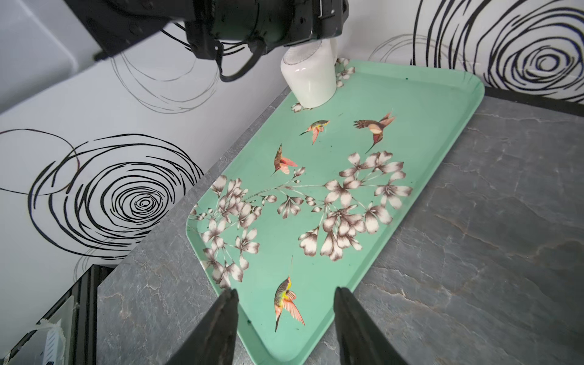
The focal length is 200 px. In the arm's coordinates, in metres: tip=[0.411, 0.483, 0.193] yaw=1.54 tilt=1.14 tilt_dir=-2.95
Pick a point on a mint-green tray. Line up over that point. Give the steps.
Mint-green tray: at (432, 99)
Spot straight below the gripper: (351, 319)
Error right in the image ≈ 0.169 m
Error up in the image ≈ 0.252 m
Image right, in the arm's axes = (cos(yaw), sin(yaw)) = (cos(1.54), sin(1.54)) = (0.031, 1.000)
Image up, in the arm's axes = (-sin(yaw), cos(yaw)) = (-1.000, 0.031)
Move = error right · image right + error up · image up = 0.169 · (0.031, 1.000) + 0.252 · (-1.000, 0.031) = (-0.247, 0.177) m
Goal = tip + move = (0.411, 0.483) + (-0.247, 0.177) = (0.164, 0.660) m
Distance to move = √((-0.247)² + 0.177²) = 0.304 m
Lined up already (within 0.02 m)? 0.304 ≥ 0.02, so no
